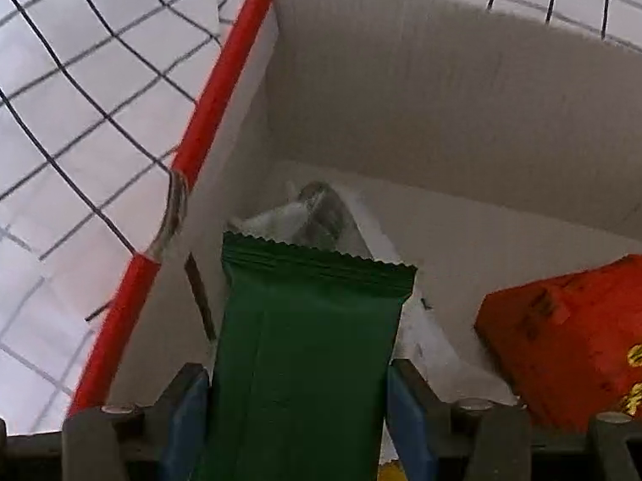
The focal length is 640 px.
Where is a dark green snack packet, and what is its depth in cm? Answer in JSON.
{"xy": [303, 373], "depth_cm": 13.4}
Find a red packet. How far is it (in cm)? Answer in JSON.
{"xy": [592, 329], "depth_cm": 20.3}
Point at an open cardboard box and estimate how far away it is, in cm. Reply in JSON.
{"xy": [557, 68], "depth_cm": 22.0}
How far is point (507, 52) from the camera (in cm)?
22.1
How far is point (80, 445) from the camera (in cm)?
8.6
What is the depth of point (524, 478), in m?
0.07
